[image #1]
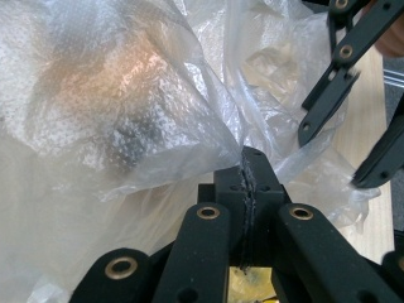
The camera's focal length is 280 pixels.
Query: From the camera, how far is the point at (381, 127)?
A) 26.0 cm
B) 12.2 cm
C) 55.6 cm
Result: A
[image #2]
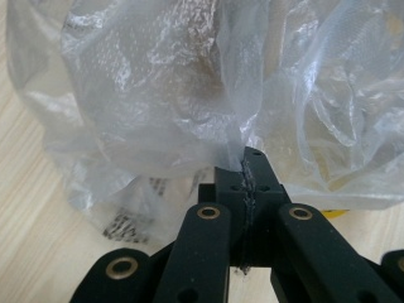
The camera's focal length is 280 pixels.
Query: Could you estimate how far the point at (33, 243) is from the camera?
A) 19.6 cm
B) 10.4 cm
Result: A
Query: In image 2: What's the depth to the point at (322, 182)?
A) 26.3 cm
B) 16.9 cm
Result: B
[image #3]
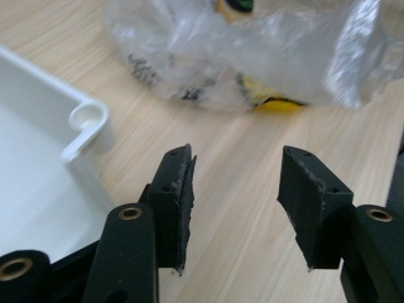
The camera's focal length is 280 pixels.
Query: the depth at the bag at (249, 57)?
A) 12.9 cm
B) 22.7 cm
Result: B
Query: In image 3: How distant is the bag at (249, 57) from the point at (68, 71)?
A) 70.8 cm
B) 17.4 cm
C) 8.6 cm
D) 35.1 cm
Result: B
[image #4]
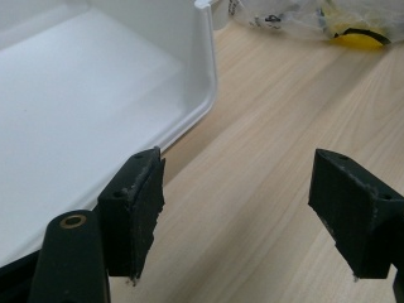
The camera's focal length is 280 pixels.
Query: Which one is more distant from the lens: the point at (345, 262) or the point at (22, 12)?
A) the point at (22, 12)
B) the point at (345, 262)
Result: A
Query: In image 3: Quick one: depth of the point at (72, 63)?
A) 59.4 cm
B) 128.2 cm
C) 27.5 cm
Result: C
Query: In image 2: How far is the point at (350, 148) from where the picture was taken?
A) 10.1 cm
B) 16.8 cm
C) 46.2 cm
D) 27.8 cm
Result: B
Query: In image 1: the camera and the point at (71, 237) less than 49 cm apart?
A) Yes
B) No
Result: A
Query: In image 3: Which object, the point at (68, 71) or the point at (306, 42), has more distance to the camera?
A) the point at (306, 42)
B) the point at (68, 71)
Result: B
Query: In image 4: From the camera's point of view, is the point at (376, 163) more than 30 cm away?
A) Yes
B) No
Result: B
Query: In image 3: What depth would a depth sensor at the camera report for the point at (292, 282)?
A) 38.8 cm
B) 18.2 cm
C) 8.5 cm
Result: B
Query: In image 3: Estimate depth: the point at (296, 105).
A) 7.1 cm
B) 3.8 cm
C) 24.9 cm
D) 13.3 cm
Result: C
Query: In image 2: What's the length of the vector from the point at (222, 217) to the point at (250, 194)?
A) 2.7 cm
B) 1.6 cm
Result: B
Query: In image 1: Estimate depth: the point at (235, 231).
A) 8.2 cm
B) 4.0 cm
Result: A
